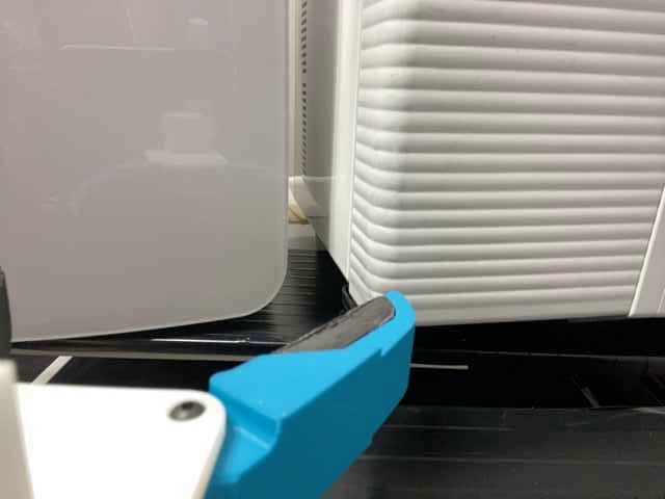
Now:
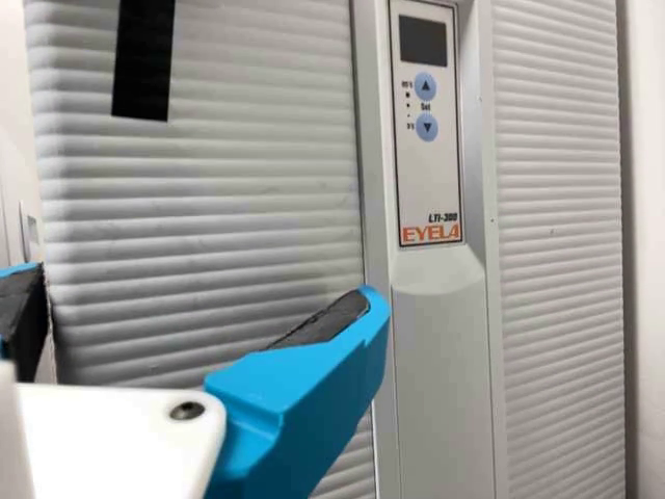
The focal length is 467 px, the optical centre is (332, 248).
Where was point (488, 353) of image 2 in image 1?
out of view
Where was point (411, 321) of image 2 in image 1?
out of view
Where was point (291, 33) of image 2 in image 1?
out of view
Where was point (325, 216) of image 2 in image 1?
out of view
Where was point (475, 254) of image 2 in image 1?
out of view
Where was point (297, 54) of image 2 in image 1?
out of view
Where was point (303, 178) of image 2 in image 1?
out of view
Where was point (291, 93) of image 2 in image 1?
out of view
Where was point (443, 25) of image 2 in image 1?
out of view
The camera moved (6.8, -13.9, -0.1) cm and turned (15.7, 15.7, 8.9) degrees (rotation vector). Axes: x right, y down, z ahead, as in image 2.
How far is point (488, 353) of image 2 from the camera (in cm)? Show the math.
Match in image 1: out of view, so can't triangulate
Depth: about 24.1 cm
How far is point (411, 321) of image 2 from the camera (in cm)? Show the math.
Match in image 1: out of view, so can't triangulate
Depth: about 21.9 cm
